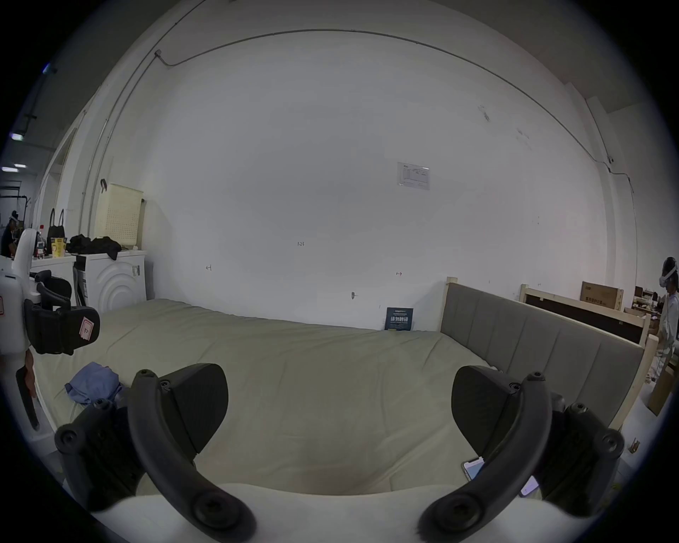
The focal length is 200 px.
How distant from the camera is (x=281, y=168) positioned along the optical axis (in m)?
1.134

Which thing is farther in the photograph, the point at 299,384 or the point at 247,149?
the point at 247,149

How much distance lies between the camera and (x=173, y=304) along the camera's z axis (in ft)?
3.379

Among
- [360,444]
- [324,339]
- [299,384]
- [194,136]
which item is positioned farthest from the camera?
[194,136]

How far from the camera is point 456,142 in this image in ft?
3.669

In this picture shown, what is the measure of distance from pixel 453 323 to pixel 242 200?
148.0 centimetres

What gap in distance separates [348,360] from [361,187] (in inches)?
37.74

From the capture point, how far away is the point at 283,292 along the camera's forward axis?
1.204 metres

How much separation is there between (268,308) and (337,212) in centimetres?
73.2

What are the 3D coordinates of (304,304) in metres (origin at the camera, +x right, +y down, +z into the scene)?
(-0.216, 0.202, 1.213)

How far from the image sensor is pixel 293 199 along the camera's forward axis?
1.155 m

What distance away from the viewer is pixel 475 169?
1.141m

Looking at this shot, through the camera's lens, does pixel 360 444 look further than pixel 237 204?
No

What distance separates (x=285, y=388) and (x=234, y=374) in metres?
0.182

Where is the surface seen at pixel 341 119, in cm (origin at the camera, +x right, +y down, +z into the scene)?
(1.4, -102.4, 110.1)

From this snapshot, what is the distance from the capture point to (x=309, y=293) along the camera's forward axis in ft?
3.964

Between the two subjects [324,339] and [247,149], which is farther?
[247,149]

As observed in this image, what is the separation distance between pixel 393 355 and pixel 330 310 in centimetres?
52.1

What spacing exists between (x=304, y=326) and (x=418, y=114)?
5.401 feet

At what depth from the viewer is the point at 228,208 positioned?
3.779 feet

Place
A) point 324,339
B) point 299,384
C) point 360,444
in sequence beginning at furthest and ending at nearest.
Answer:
point 324,339, point 299,384, point 360,444

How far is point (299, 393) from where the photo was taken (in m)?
0.523

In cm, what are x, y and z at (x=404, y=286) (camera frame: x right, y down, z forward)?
(40.3, 9.2, 121.5)
